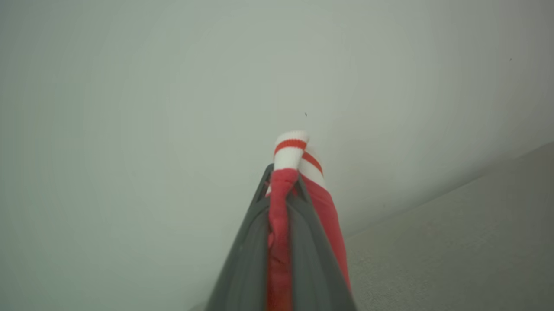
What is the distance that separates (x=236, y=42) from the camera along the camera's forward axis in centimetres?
40.0

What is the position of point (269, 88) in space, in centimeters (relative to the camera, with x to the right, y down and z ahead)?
(-1.8, -15.7, 43.4)

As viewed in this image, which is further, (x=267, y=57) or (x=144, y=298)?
(x=144, y=298)

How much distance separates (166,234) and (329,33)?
1.888 feet

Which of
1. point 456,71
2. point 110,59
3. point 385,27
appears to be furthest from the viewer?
point 456,71

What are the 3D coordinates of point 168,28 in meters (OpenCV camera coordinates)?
(-0.202, -0.248, 0.371)

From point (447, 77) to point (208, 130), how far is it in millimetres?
577

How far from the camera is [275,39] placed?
1.344 feet

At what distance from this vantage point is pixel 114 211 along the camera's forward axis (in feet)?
1.486

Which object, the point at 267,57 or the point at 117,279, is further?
the point at 117,279

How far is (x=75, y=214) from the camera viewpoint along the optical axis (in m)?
0.438

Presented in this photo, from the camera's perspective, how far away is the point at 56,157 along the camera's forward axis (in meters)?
0.399

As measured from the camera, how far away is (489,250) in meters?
0.336

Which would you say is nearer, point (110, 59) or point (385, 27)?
point (110, 59)

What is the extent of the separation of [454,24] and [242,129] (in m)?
0.544

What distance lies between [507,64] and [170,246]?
3.217ft

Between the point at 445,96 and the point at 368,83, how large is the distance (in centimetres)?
21.8

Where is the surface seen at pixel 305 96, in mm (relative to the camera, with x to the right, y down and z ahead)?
(57, -146, 452)

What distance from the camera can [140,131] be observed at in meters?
0.415

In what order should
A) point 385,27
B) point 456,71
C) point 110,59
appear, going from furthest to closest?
point 456,71 → point 385,27 → point 110,59

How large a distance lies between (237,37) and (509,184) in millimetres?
678

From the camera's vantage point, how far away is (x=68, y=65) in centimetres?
35.8

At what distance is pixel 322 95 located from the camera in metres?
0.457
